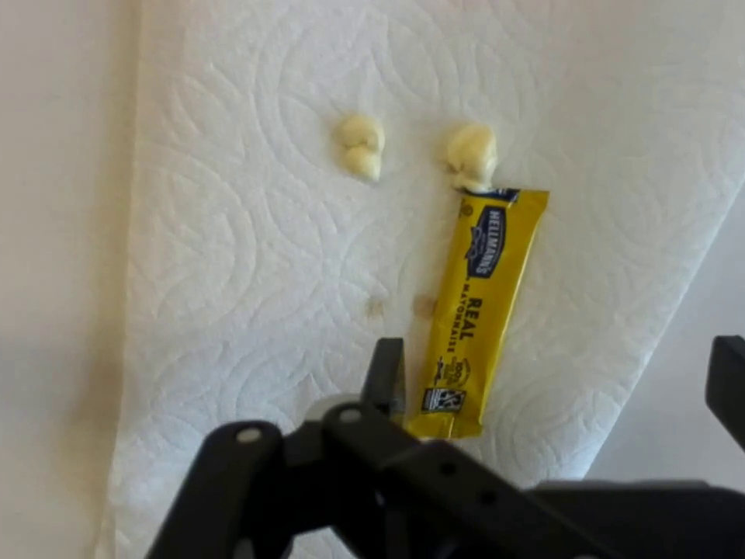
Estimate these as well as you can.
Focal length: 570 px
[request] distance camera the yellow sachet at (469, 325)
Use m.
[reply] 0.18
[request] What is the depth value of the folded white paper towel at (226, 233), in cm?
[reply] 16
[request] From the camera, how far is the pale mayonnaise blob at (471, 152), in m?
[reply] 0.15
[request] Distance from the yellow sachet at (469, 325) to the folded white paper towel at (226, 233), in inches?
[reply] 3
